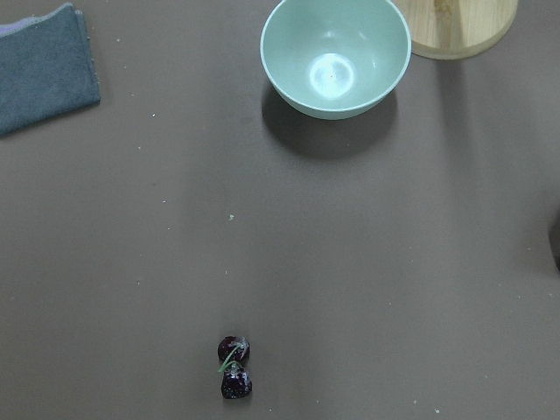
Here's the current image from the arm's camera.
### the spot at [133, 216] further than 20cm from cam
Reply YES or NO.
YES

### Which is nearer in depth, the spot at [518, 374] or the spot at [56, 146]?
spot at [518, 374]

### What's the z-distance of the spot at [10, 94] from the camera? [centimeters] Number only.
42.6

